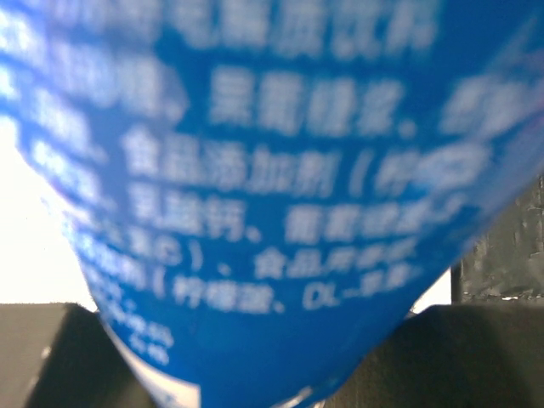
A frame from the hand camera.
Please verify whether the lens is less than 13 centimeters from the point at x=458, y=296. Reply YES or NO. NO
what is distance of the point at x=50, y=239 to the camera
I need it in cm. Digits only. 25
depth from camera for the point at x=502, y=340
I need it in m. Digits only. 0.04
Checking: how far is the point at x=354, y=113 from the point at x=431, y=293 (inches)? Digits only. 9
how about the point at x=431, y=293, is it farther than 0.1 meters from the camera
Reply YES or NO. YES
